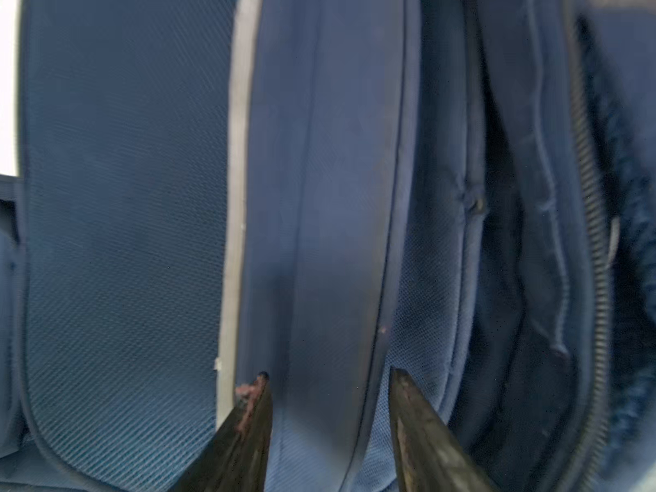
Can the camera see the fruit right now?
no
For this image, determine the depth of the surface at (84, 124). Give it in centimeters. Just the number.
11.1
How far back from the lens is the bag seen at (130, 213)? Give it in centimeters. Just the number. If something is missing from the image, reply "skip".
11.1
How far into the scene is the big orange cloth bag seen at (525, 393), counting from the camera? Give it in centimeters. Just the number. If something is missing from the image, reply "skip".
skip
